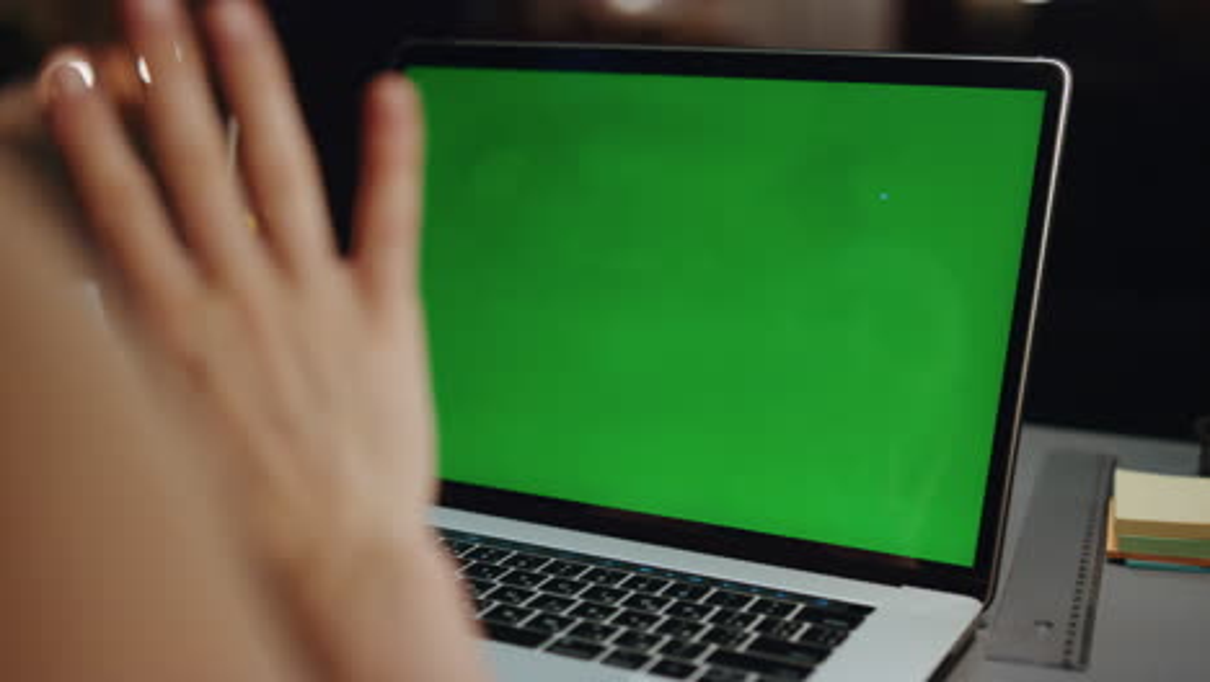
**Any idea how far the green chroma key screen seen at (725, 295) is from the keyboard key seen at (789, 652)? No need to be exact. Tell me briefly.**
Close to 18 cm.

